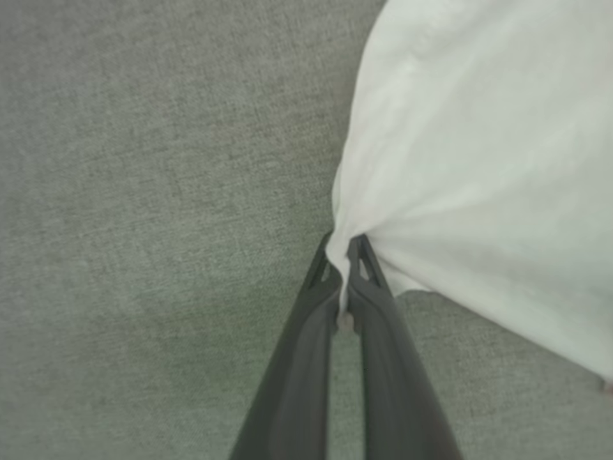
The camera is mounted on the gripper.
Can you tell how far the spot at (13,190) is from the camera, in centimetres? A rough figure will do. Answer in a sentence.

The spot at (13,190) has a depth from the camera of 12 cm.

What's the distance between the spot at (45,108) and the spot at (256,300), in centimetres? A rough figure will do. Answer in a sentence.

The distance separating the spot at (45,108) and the spot at (256,300) is roughly 10 cm.

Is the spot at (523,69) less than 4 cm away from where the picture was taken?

No

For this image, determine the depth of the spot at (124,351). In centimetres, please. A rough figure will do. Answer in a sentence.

The depth of the spot at (124,351) is 12 cm.

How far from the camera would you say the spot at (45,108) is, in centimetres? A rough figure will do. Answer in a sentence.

The camera sees the spot at (45,108) at a depth of 11 cm.

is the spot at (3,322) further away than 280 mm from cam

No

